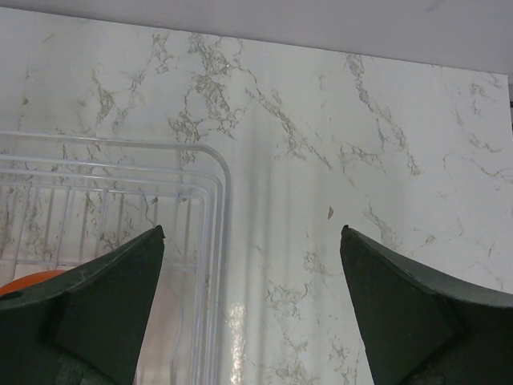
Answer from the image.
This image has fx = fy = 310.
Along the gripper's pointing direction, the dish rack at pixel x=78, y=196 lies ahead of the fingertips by 10 centimetres.
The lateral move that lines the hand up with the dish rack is 15 centimetres left.
